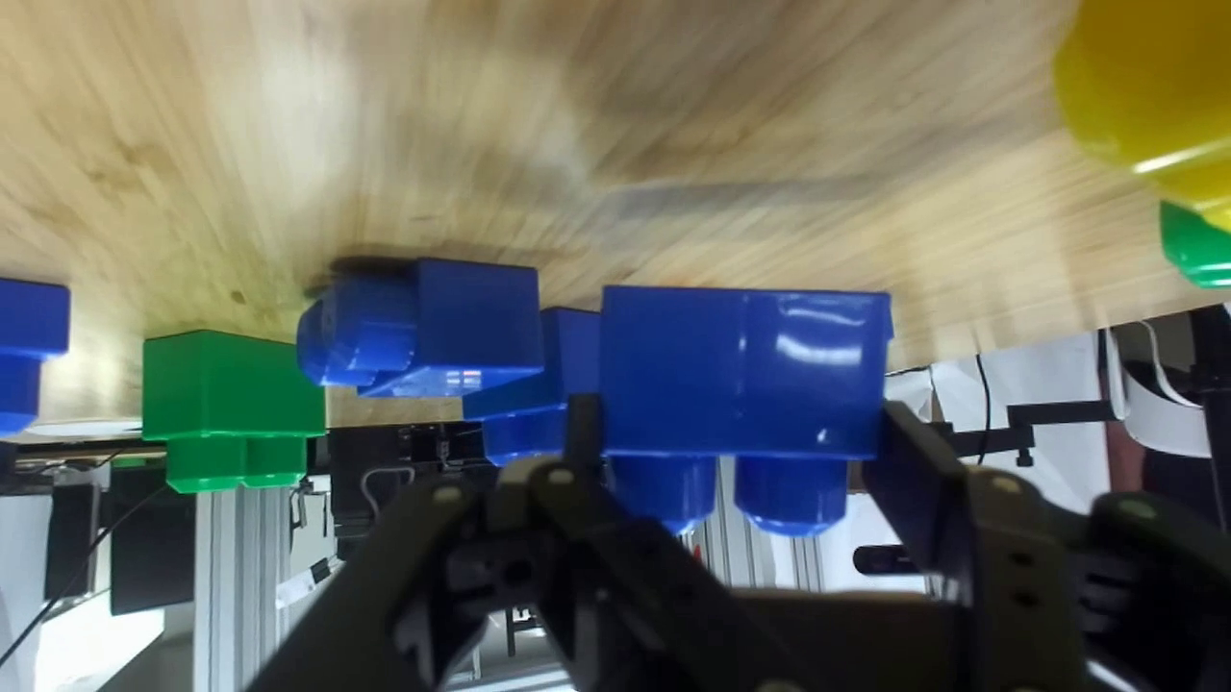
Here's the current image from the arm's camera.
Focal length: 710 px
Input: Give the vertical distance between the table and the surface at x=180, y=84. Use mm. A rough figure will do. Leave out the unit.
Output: 0
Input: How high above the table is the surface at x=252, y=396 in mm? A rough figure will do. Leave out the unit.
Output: 23
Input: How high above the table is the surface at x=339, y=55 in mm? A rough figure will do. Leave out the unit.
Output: 0
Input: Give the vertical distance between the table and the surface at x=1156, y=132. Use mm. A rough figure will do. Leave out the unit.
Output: 25
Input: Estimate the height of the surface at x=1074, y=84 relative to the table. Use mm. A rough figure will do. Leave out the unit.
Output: 16
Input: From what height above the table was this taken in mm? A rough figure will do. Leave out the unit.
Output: 58
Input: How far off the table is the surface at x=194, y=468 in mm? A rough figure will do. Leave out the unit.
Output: 49
